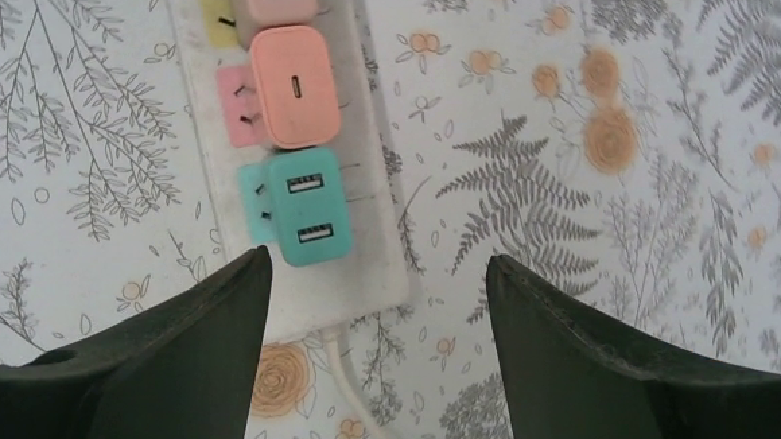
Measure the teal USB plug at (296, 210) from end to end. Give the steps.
Physical size ≈ 4.1 cm
Opposite edges: (285, 154), (307, 264)
Apparent size = √((307 − 285)² + (264 − 154)²) = 112 px
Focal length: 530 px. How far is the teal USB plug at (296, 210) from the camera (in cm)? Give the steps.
Distance from the camera = focal length × physical size / apparent size = 530 × 4.1 / 112 = 19.4 cm
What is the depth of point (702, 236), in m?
0.347
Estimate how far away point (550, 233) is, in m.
0.309
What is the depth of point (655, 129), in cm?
33.3
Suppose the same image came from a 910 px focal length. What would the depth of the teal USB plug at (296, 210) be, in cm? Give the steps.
Distance from the camera = focal length × physical size / apparent size = 910 × 4.1 / 112 = 33.3 cm
